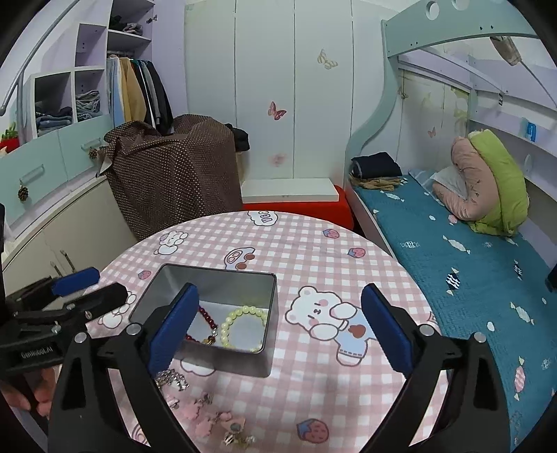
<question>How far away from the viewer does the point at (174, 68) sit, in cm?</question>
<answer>Around 103.3 cm.</answer>
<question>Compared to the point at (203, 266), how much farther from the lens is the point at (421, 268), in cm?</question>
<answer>Around 33.3 cm.</answer>
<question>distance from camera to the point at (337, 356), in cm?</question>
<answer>Around 19.9 cm.</answer>
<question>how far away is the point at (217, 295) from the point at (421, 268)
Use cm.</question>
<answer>Around 74.3 cm.</answer>
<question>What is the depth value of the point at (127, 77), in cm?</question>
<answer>Around 72.4 cm.</answer>
